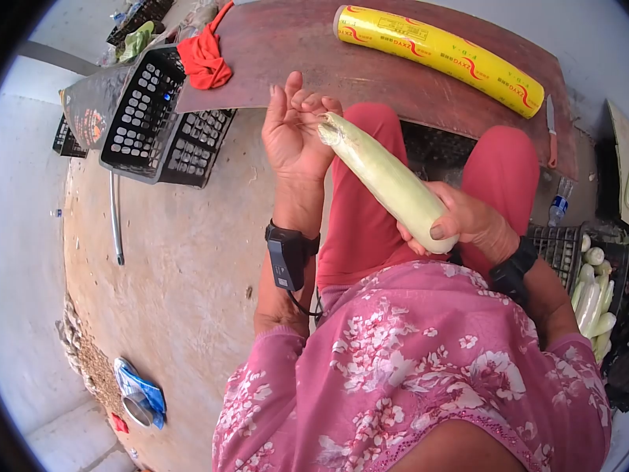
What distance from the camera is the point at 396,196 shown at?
228 millimetres

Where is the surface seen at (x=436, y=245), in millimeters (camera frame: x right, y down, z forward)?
(136, 10, 247)

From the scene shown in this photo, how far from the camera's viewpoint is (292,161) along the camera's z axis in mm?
252

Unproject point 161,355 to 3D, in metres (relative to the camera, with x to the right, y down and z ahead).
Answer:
(-0.806, 0.597, 0.947)

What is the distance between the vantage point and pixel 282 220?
0.926 ft

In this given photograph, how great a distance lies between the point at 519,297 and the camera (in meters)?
0.217

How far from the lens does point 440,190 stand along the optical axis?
25.1 centimetres

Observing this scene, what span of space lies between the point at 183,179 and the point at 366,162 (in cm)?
67.6

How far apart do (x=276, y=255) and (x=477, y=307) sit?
0.221m

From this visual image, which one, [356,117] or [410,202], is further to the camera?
[356,117]

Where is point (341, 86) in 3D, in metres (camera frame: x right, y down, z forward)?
(0.046, -0.288, 0.399)

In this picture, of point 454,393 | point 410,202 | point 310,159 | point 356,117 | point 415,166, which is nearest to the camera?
point 454,393

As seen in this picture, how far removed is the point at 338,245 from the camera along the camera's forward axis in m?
0.392

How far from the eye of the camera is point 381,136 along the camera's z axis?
1.041ft

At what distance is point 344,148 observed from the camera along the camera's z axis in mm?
220

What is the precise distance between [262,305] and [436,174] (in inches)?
24.05

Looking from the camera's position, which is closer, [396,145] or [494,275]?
[494,275]

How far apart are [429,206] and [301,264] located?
15.1 centimetres

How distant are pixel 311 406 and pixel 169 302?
99.7 centimetres

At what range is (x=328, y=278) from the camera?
421mm

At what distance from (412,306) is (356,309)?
0.062m

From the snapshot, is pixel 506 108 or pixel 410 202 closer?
pixel 410 202

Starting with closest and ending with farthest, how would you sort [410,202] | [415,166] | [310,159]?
[410,202] < [310,159] < [415,166]
